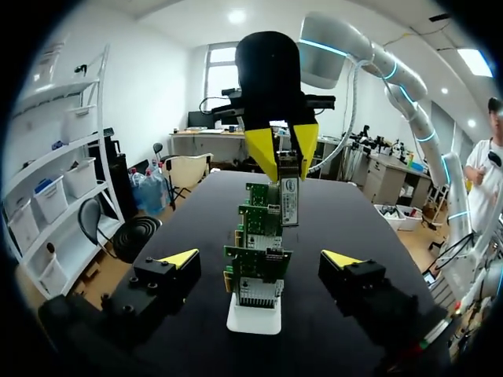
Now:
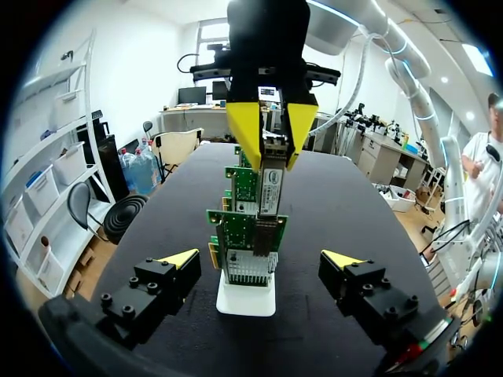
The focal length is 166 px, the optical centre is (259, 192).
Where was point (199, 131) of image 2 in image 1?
[208, 156]
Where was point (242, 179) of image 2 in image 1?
[253, 215]
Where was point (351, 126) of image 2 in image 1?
[357, 149]
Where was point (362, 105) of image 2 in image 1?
[367, 127]
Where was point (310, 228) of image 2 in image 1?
[315, 255]
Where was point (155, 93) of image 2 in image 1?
[165, 115]
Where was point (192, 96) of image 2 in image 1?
[202, 120]
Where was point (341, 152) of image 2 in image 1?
[348, 175]
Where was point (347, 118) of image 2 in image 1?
[353, 141]
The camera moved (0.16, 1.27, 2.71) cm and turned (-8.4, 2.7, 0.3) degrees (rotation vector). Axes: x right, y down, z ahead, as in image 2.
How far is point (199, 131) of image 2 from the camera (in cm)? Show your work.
In image 1: (208, 156)
Lens distortion: too large to triangulate
Estimated depth ≈ 134.5 cm
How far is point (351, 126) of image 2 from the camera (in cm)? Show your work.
In image 1: (357, 149)
Lens distortion: too large to triangulate
Estimated depth ≈ 199.4 cm
